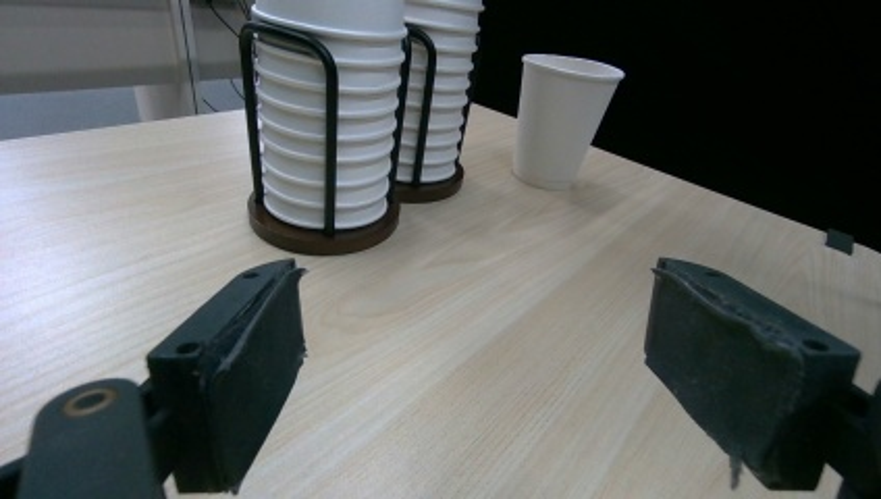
Grasp planning: width of the single white cup? Answer: 7.1 centimetres
How long is the single white cup, as best you can tell? Answer: 12.1 centimetres
Depth to the single white cup, please. Answer: 38.5 centimetres
